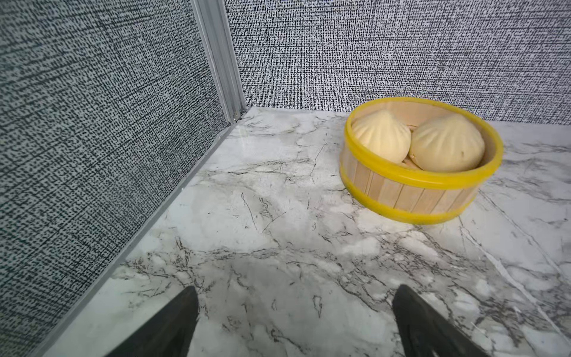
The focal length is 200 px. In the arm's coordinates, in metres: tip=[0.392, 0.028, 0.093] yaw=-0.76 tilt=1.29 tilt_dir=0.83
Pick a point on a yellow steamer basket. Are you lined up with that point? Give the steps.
Yellow steamer basket: pixel (401, 191)
Spot straight below the gripper: (298, 344)
Error right in the image ≈ 0.108 m
Error up in the image ≈ 0.105 m
Image right, in the arm's axes = (cos(yaw), sin(yaw)) = (cos(-0.76), sin(-0.76)) = (0.725, -0.689)
Image up, in the arm's axes = (-sin(yaw), cos(yaw)) = (0.689, 0.725)
Move = error right × image right + error up × image up = 0.108 × (0.725, -0.689) + 0.105 × (0.689, 0.725) = (0.151, 0.002) m
New position = tip + move = (0.392, 0.028) + (0.151, 0.002) = (0.543, 0.030) m
Length of the move = √(0.151² + 0.002²) = 0.151 m
Lined up (within 0.02 m)? 0.151 ≥ 0.02, so no
